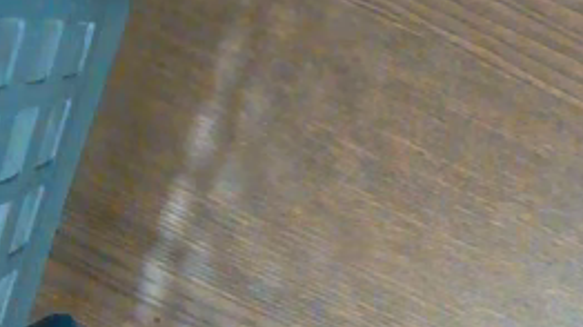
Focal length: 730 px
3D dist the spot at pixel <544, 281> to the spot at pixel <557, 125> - 2.6 in
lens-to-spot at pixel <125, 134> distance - 13.5 in
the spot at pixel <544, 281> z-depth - 11.7 in
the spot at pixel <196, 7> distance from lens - 12.7 in
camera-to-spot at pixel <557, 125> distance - 11.2 in
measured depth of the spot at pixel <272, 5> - 12.3 in
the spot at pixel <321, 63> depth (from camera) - 12.2 in
